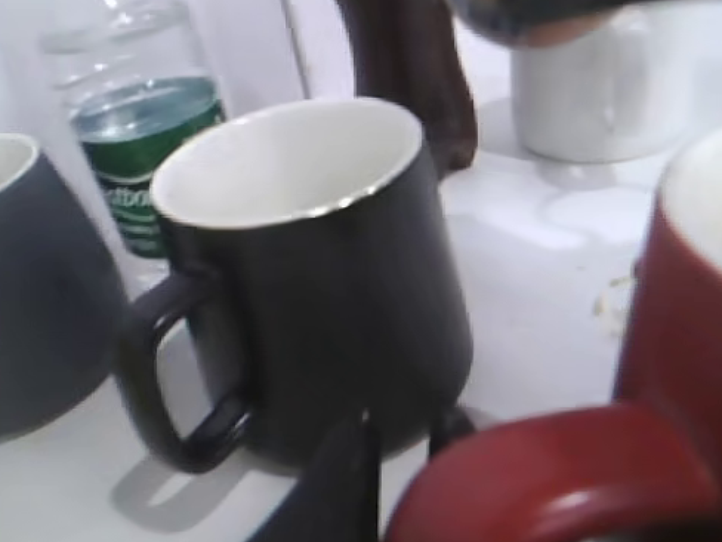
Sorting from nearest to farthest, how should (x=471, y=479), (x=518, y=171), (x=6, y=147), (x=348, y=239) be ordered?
(x=471, y=479) < (x=348, y=239) < (x=6, y=147) < (x=518, y=171)

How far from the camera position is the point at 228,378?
0.646ft

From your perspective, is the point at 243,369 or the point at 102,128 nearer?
the point at 243,369

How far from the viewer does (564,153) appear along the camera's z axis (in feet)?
1.062

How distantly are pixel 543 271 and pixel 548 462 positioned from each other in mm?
203

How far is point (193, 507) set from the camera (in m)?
0.208

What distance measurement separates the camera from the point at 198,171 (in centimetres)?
21.2

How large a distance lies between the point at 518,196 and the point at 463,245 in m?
0.041

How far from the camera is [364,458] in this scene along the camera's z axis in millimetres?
98

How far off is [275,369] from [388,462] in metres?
0.048

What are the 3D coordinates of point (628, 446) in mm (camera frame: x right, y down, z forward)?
(26, 17, 70)

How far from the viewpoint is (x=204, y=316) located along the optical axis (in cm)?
18.7

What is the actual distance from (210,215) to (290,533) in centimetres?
14.3

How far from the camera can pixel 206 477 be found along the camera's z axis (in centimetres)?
21.6

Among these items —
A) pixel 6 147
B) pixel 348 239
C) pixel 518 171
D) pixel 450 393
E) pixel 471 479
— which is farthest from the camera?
pixel 518 171

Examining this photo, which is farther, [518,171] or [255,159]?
[518,171]

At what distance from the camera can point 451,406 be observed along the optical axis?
8.61 inches

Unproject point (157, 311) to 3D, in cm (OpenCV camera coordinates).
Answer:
(-4.7, 0.9, 17.0)

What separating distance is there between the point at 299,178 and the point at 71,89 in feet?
0.272

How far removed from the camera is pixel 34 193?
0.755 ft

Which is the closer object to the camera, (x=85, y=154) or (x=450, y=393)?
(x=450, y=393)

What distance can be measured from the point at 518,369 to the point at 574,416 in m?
0.156

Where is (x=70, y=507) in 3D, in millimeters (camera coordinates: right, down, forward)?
(-85, 69, 218)
